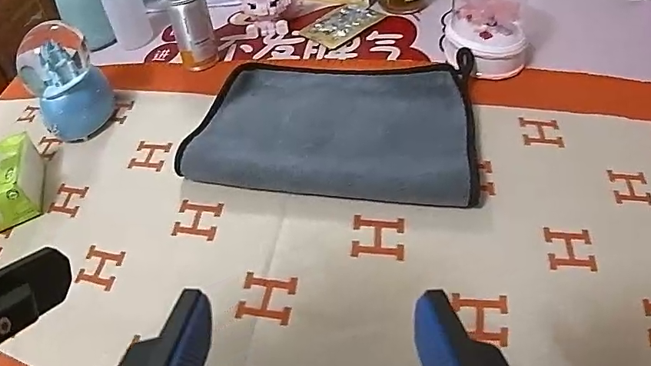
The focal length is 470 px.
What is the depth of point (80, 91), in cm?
51.9
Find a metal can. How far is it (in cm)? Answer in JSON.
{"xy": [188, 7], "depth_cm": 55.4}
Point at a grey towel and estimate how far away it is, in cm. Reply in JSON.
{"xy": [350, 135], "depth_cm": 47.7}
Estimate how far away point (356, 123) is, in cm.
48.9
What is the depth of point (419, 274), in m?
0.38
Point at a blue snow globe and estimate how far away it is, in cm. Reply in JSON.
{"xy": [73, 94], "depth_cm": 51.5}
